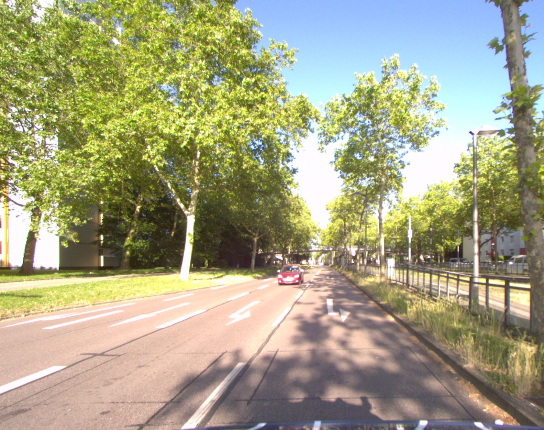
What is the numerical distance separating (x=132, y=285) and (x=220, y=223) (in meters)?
37.2

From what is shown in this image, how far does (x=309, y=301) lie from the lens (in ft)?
42.0

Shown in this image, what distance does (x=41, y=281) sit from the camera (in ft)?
66.7

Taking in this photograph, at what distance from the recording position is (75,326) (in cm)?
959

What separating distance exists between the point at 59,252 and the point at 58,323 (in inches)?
1271

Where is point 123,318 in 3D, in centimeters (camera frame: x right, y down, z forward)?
(-477, 345, 1069)

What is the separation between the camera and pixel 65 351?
687 cm

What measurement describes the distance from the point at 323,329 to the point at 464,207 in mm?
36667

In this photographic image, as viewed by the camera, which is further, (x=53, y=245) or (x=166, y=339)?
(x=53, y=245)

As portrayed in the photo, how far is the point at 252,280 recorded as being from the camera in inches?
1178

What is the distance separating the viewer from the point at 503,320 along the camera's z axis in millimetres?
4705

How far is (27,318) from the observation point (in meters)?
11.0

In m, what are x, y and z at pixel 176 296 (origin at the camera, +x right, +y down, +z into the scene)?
(-4.96, 4.41, 17.16)

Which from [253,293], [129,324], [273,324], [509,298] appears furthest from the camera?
[253,293]

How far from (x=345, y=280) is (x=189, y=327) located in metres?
17.9

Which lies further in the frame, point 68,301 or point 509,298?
point 68,301

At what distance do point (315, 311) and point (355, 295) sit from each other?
450cm

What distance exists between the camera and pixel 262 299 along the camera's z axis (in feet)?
46.8

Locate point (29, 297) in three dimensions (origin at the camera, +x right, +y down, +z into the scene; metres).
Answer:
(-9.48, 3.41, 13.65)

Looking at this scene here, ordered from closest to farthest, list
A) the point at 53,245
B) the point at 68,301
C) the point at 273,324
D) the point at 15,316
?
the point at 273,324 → the point at 15,316 → the point at 68,301 → the point at 53,245

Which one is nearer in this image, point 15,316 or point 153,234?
point 15,316

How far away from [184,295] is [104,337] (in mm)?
9999

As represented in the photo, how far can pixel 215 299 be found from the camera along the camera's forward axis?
15.1 metres
